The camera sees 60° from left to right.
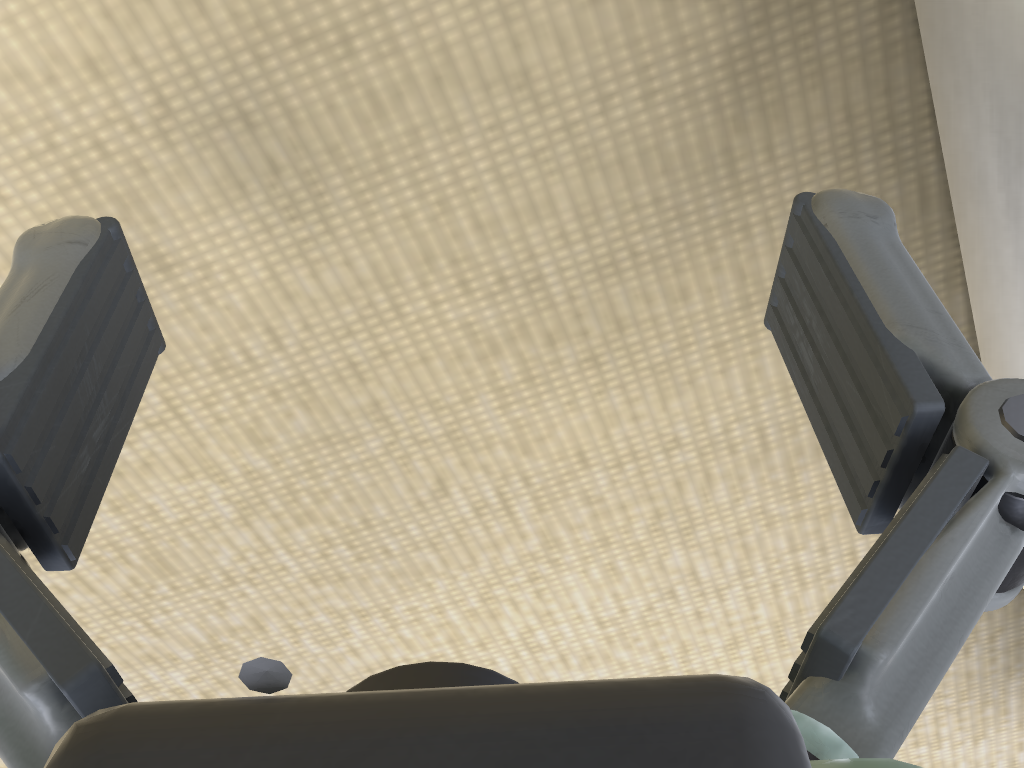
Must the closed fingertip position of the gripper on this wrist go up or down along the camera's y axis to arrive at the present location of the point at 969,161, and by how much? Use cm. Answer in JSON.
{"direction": "up", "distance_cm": 2.1}

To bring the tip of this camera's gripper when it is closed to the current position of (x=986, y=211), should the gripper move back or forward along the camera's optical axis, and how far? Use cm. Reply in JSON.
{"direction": "forward", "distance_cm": 1.9}

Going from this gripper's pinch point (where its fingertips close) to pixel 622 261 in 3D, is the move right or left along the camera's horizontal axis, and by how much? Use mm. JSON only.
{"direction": "right", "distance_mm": 30}

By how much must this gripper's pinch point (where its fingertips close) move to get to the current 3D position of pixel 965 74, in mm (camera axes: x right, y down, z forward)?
(79, -31, 3)

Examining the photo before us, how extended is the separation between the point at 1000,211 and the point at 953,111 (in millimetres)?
19

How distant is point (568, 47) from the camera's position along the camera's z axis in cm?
15.2

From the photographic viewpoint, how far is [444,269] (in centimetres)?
17.8

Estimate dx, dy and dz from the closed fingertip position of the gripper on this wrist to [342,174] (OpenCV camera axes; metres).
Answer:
(-0.024, -0.021, 0.029)

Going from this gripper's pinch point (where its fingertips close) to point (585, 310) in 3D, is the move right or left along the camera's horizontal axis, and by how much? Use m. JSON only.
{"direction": "right", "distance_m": 0.023}

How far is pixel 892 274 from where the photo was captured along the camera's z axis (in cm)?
11.2

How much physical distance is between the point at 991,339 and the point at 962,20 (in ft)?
0.24

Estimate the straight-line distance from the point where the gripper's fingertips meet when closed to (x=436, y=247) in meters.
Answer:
0.04

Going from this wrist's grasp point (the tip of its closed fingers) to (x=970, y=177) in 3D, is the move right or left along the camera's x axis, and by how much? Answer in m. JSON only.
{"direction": "right", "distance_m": 0.088}

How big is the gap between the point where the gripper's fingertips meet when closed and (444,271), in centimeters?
4.4

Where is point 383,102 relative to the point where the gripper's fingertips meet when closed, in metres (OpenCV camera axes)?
(-0.015, -0.032, 0.021)

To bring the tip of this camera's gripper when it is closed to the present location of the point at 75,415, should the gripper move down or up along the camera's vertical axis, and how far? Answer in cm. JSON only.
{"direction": "down", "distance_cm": 2.2}

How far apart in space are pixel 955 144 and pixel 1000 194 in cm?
1.6

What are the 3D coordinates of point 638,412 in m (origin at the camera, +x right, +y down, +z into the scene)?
(0.029, 0.007, 0.204)

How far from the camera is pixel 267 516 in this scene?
0.714ft

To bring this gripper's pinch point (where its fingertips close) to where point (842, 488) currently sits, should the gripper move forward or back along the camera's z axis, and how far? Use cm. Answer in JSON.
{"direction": "back", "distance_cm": 2.0}
